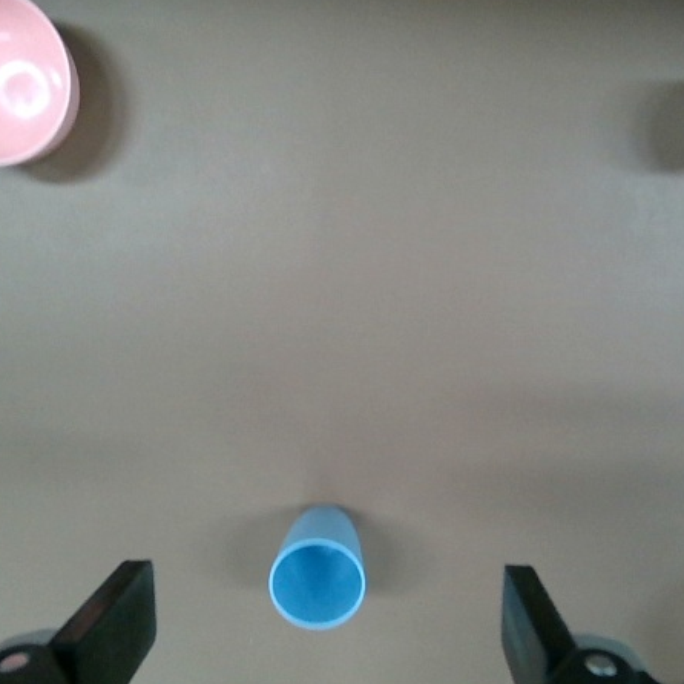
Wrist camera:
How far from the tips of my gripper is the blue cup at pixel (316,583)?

approximately 413 millimetres

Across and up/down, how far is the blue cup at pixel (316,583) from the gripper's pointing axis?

left 38 millimetres, then down 188 millimetres

